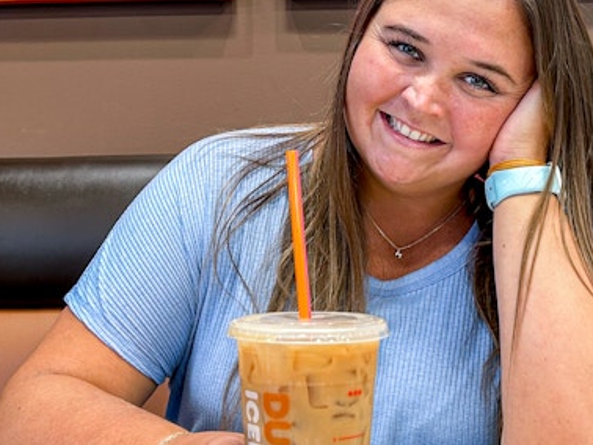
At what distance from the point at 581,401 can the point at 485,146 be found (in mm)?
320

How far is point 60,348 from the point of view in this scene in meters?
1.18

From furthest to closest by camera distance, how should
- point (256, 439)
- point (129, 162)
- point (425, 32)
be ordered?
point (129, 162) → point (425, 32) → point (256, 439)

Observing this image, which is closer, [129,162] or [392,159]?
[392,159]

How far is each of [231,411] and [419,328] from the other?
24 cm

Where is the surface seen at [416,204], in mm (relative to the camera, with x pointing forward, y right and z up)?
(1291, 148, 22)

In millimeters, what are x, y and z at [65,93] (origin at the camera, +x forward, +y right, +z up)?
(1850, -397, 225)

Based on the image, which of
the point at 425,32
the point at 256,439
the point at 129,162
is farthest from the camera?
the point at 129,162

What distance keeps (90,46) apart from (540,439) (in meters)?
1.13

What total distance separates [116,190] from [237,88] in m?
0.32

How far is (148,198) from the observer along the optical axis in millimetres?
1273

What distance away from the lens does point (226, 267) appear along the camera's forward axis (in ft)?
4.10

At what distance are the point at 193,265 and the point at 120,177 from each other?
40cm

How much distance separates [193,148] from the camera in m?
1.35

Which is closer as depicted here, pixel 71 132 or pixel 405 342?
pixel 405 342

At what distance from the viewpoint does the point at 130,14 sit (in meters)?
1.82

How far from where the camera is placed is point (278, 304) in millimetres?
1205

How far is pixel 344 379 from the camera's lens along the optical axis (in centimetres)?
70

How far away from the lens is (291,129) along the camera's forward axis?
1.40 meters

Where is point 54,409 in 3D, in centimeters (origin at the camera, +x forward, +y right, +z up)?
(105, -23, -18)

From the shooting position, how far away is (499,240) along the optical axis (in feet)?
3.82

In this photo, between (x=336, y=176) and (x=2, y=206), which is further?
(x=2, y=206)

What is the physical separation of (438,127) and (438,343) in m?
0.25
